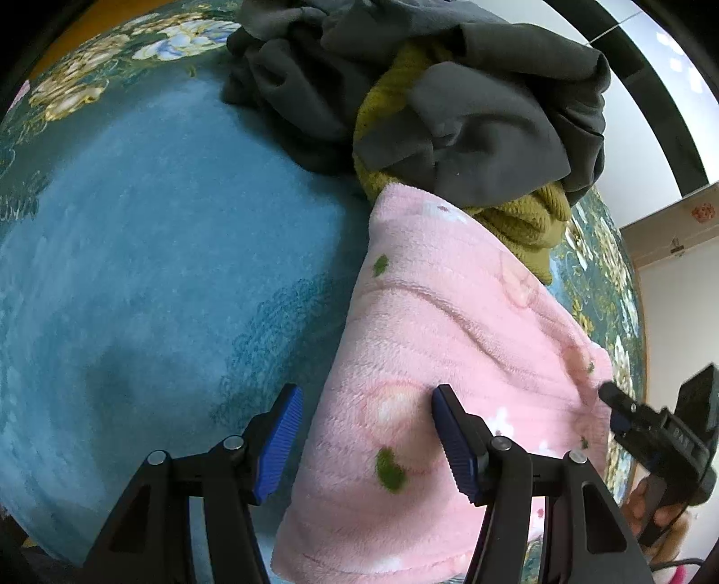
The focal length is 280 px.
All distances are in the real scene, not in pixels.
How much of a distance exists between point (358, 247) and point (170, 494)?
230 mm

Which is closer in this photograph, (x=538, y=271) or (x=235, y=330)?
(x=235, y=330)

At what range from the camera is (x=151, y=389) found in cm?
15.5

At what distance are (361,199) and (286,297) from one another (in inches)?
4.93

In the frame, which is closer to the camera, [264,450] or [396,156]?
[264,450]

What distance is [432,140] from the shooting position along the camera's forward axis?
0.158m

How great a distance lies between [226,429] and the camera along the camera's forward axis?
0.563 ft

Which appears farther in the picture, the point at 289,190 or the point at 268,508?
the point at 289,190

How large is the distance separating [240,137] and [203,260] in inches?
5.95

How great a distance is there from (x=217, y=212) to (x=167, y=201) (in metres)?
0.053

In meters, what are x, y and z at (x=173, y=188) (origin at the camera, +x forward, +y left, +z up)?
(0.194, 0.176, 0.117)

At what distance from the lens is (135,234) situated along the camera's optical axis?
17.1cm

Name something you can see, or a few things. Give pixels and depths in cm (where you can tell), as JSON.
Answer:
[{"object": "pink fleece garment", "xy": [448, 358]}, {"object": "teal floral bedspread", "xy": [134, 270], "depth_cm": 16.6}]

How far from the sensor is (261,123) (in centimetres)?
24.4

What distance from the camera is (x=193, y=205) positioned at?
200 mm

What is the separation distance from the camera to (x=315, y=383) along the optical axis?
8.02 inches

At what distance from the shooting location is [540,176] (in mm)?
171

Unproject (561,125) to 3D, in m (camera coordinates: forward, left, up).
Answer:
(0.138, -0.160, 0.151)
